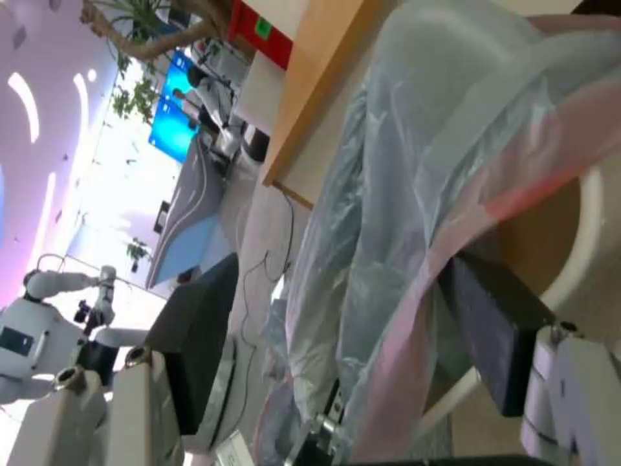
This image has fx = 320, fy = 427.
1. depth from camera for point (108, 337)
Reply in plain English.
Looks like 1.53 m.
2. How much distance separates the camera from point (98, 342)? Reply in plain English.
It's about 1.49 m away.
3. In terms of distance to the camera, which is greater: point (102, 314) or point (482, 410)? Reply in plain English.
Point (102, 314) sits farther back.
4. Work out how far point (486, 410) is from the camera's viewpoint. Reply in plain English.
Estimated at 0.54 m.
5. What's the camera depth reading for point (93, 290)? Reply in plain English.
Somewhere near 1.60 m.
6. how far away is point (86, 333) from the camera in this shot
Reply in plain English.
Close to 1.47 m.
